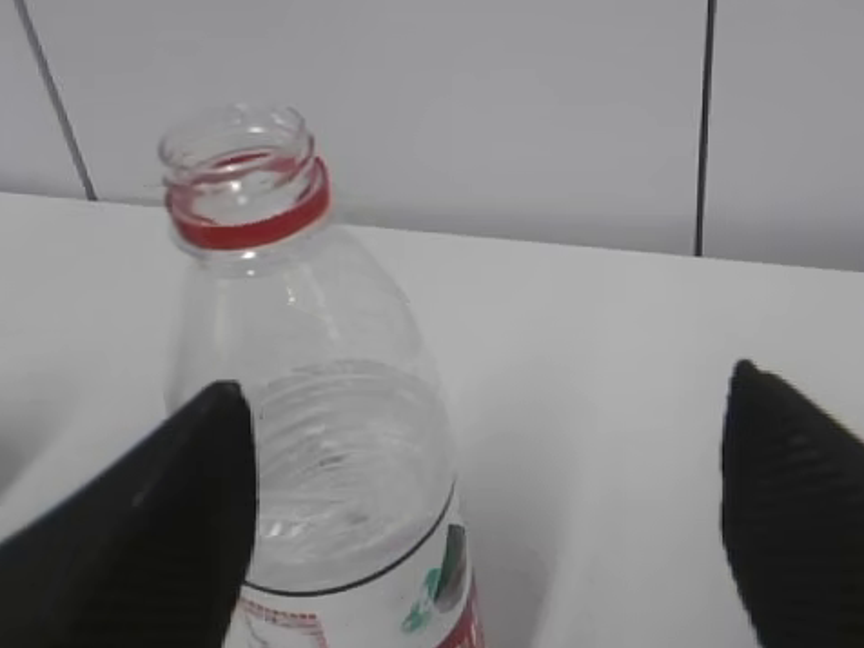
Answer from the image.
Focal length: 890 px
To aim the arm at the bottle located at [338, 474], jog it 3.1cm to the left and 5.1cm down.
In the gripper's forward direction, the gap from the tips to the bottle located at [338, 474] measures 5.5cm.
